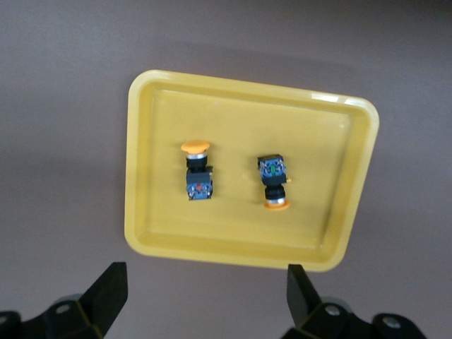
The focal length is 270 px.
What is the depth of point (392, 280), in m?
0.462
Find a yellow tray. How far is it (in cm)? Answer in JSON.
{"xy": [322, 132], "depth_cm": 39.6}
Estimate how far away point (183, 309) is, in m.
0.465
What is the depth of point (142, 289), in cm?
45.3
